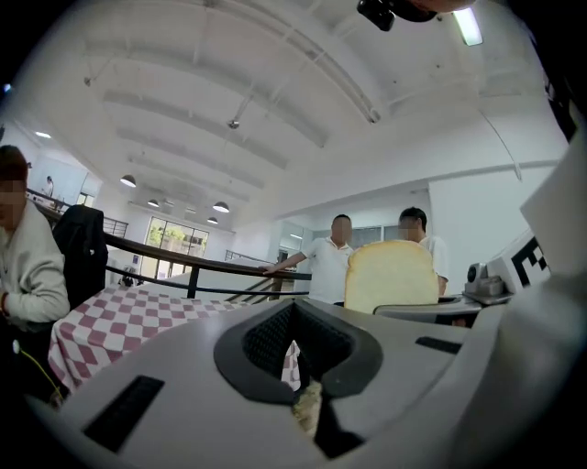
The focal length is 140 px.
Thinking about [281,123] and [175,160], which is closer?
[281,123]

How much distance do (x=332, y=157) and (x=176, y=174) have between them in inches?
201.03

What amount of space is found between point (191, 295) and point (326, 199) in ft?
6.917

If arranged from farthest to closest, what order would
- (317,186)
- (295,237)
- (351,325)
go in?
(295,237) → (317,186) → (351,325)

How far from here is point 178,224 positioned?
16.372 feet

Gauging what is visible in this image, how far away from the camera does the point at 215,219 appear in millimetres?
5599

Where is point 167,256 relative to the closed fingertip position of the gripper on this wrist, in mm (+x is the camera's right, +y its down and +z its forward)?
(-857, 108, 625)

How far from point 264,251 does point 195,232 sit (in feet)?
12.262

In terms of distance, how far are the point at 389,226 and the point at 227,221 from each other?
612.8 centimetres

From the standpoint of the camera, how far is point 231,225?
6008 millimetres

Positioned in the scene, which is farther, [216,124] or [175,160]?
[175,160]

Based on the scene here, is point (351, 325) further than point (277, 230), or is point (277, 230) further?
point (277, 230)

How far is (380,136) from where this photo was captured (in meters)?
1.564

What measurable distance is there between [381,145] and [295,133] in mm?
1742

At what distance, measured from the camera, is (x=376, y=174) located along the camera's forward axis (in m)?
1.540

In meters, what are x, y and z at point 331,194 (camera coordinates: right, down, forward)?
(0.601, -0.610, 2.101)

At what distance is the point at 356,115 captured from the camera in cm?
180.8

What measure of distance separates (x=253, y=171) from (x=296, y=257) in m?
3.675

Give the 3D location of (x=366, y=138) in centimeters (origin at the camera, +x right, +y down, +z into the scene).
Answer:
(113.0, -146.9, 175.6)

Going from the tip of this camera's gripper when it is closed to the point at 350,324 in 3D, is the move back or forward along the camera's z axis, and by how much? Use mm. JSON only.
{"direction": "back", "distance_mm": 47}

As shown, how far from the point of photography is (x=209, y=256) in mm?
5408

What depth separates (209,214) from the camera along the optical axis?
5.581 metres

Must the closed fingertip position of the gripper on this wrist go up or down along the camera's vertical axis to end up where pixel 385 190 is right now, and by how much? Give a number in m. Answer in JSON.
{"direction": "up", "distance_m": 0.583}

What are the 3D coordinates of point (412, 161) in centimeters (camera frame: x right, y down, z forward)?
(135.0, -81.6, 118.2)

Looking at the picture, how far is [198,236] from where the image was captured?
533.8 cm

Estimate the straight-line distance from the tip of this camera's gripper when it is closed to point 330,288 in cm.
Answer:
109.5

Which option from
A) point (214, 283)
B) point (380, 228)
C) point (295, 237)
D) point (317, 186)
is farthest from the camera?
point (295, 237)
